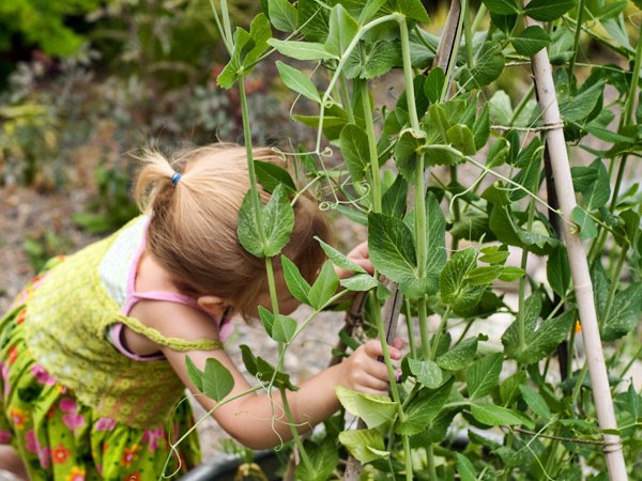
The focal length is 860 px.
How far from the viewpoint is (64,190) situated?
3680 millimetres

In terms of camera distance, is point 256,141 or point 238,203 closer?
point 238,203

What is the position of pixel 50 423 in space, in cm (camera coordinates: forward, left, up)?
(165, 52, -35)

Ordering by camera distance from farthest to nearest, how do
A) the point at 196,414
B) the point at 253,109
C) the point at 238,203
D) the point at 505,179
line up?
the point at 253,109, the point at 196,414, the point at 238,203, the point at 505,179

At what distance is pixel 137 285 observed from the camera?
4.77ft

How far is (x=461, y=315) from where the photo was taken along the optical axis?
0.96 metres

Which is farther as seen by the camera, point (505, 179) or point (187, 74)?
point (187, 74)

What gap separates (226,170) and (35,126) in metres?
2.56

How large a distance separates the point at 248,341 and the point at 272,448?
140cm

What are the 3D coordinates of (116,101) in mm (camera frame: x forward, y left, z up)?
(3543, 843, 575)

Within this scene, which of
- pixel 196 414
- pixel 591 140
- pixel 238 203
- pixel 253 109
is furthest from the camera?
pixel 591 140

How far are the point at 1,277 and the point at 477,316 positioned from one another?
254 cm

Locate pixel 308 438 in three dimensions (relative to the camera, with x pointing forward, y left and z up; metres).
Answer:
(1.28, 0.02, -0.30)

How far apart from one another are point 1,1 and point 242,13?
3.93 feet

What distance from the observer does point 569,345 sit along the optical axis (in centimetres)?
110

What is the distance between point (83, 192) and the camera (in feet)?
12.1

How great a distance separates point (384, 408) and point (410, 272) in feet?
0.49

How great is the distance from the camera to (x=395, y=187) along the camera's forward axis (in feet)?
2.96

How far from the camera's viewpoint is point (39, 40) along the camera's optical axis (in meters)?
4.24

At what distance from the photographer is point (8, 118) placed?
3.87m

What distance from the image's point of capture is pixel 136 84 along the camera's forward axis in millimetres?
3537

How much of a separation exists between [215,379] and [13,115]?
318 cm

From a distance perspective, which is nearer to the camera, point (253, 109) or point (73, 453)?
point (73, 453)
